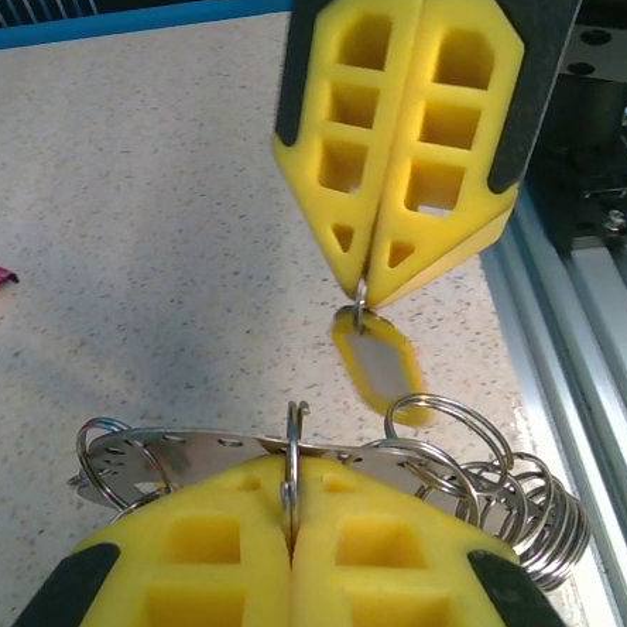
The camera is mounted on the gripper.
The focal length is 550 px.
- In the camera's image, would moving the floppy grey metal strip seen at 201,446 straight to the right head it toward the yellow key seen at 373,362?
- Yes
- Placing a thin print of this photo face down on a lightbox and looking down through the paper, which side would the floppy grey metal strip seen at 201,446 appear on: left or right?
- Right
